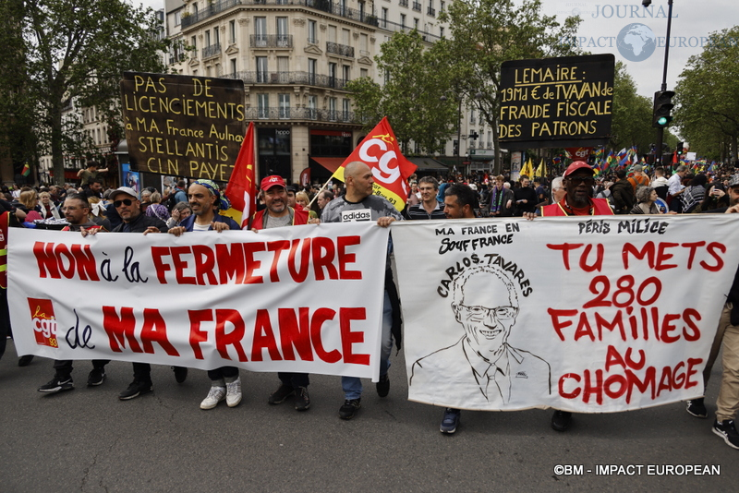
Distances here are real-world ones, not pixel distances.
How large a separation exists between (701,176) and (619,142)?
73474mm

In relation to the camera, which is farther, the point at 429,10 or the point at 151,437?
the point at 429,10

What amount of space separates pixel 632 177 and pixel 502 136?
6.90 m

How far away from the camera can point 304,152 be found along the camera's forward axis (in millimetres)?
39719

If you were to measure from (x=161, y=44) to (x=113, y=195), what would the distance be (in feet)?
83.8

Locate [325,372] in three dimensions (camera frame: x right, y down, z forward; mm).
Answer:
(-332, 953, 3723)

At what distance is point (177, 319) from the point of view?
13.2ft

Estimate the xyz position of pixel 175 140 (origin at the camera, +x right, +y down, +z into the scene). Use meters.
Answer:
(-2.04, -1.11, 5.17)

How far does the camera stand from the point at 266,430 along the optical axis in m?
3.52

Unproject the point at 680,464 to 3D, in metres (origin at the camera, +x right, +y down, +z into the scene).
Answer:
(1.90, 1.34, 3.02)

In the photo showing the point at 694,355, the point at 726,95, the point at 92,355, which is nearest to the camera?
the point at 694,355

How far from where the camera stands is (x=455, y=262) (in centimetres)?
346

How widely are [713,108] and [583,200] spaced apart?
160ft

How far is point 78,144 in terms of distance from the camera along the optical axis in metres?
27.9

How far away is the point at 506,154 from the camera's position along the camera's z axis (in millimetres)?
54688

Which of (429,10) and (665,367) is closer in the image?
(665,367)

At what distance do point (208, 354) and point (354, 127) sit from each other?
4036cm

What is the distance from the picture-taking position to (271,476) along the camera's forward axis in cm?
295

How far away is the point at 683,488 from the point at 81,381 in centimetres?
475

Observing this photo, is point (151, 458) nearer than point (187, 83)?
Yes

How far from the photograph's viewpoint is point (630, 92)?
68.8 meters

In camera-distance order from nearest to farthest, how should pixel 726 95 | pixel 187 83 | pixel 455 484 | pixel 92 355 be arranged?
1. pixel 455 484
2. pixel 92 355
3. pixel 187 83
4. pixel 726 95

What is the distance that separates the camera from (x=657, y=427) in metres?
3.46
